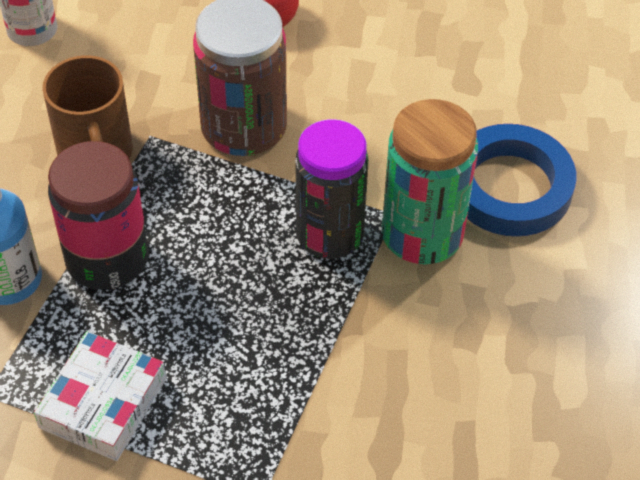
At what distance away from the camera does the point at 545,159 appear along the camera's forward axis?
4.135ft

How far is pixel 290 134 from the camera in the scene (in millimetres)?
1297

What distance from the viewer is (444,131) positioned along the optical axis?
1.106 meters

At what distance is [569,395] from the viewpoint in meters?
1.130

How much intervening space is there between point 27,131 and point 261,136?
0.230 m

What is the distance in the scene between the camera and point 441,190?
1.115 meters

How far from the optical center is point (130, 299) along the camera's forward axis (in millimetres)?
1181

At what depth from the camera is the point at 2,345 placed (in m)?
1.152

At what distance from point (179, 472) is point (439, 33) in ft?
1.804

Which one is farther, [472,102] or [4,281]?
[472,102]

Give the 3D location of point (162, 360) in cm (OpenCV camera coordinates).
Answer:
(-13.4, 10.2, 114.4)

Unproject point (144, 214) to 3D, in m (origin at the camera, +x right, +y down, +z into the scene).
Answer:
(-0.161, -0.023, 1.236)

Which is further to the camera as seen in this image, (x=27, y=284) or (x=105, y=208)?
(x=27, y=284)

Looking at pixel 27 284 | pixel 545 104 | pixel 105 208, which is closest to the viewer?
pixel 105 208

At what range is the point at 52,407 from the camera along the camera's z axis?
1085 millimetres

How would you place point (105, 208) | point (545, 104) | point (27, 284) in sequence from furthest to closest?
point (545, 104), point (27, 284), point (105, 208)

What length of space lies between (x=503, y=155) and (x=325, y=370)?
11.52 inches

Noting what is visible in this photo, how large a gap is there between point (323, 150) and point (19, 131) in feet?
1.127

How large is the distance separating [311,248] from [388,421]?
177 mm

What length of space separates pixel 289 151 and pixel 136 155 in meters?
0.145

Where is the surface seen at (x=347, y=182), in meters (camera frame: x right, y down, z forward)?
(0.023, -0.048, 1.121)

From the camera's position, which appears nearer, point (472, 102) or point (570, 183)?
point (570, 183)

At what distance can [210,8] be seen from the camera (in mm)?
1203
